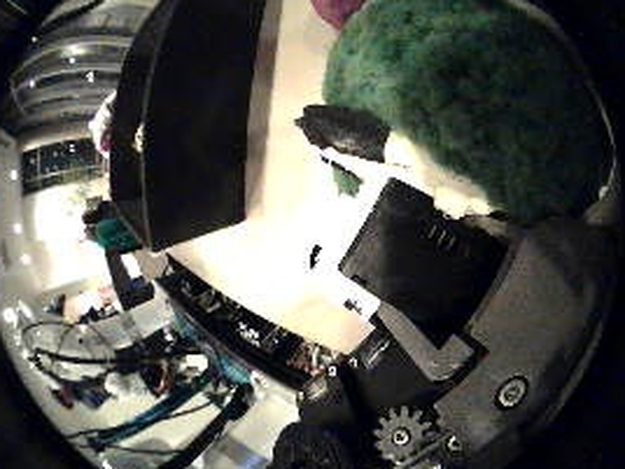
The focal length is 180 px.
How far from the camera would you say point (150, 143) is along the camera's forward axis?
0.098m

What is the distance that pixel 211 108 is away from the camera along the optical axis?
0.460 ft

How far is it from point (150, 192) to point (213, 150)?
0.275 feet

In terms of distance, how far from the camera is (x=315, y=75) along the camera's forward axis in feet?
0.480

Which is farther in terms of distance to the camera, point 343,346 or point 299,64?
point 343,346

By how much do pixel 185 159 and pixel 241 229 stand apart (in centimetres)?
14.0

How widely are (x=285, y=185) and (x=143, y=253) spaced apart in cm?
343.6

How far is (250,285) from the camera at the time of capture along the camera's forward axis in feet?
0.952

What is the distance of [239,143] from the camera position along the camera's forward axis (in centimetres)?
19.6

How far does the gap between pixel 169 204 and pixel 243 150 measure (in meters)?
0.121

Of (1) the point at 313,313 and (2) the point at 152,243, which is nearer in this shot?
(2) the point at 152,243

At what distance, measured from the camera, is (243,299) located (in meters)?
0.315

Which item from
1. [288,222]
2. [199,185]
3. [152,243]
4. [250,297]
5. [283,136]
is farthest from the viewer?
[250,297]

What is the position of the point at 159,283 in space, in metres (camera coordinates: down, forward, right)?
(0.173, 0.439, -0.487)

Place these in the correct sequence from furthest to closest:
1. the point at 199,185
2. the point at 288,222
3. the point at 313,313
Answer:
the point at 313,313, the point at 288,222, the point at 199,185

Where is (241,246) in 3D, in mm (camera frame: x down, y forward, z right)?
(20, 271, -114)

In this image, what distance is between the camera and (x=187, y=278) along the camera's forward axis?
16.76 inches

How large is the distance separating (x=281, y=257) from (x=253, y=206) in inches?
3.23

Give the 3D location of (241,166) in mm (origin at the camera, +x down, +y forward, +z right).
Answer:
(-90, 213, -95)

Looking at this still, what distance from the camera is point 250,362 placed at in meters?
0.287

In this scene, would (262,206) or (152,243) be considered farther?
(262,206)

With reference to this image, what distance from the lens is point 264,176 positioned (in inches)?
8.38
